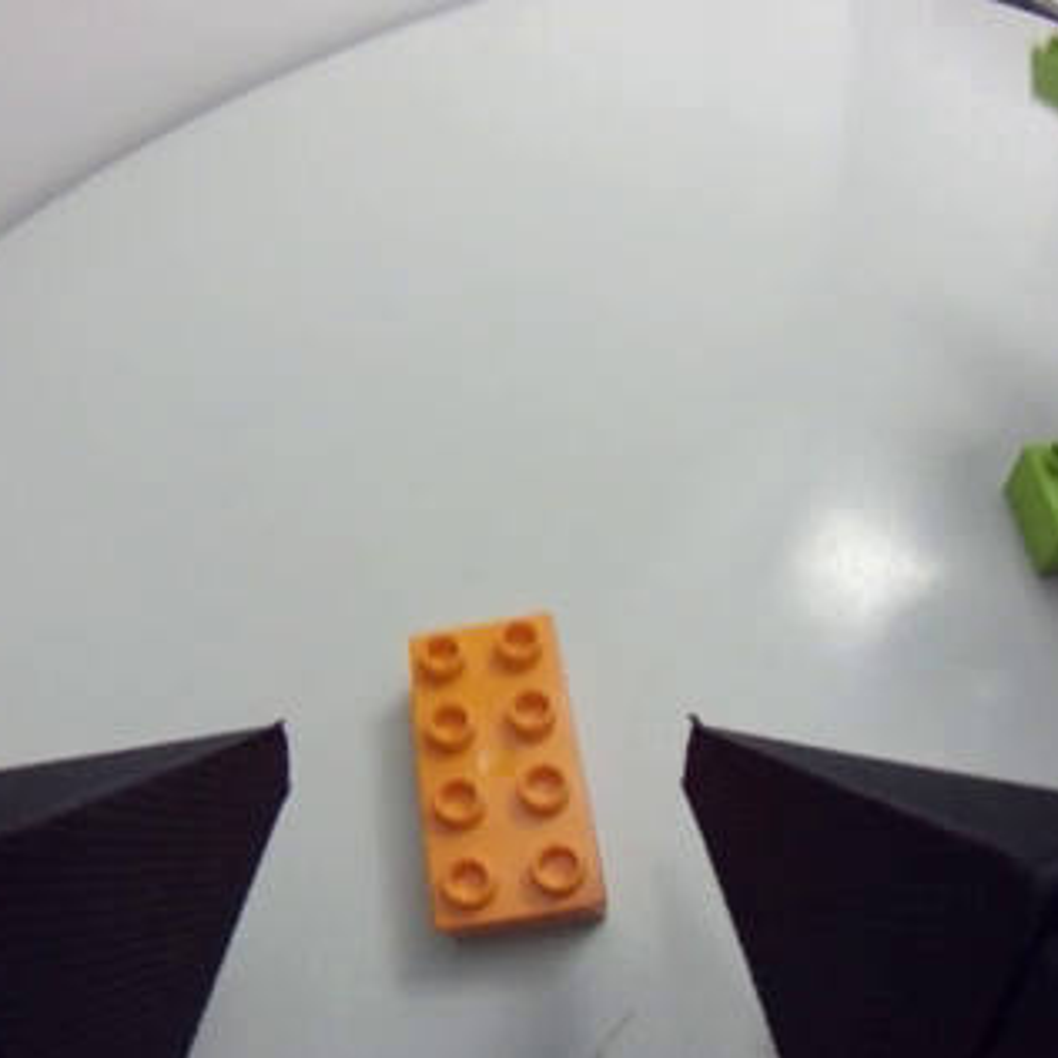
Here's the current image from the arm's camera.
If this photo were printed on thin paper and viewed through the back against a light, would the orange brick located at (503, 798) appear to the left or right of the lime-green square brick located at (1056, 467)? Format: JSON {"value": "right"}
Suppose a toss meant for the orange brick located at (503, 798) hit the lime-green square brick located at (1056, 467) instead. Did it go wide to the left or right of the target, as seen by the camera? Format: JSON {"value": "right"}
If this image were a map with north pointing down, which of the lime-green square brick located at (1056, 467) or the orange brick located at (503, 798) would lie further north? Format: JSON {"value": "the orange brick"}
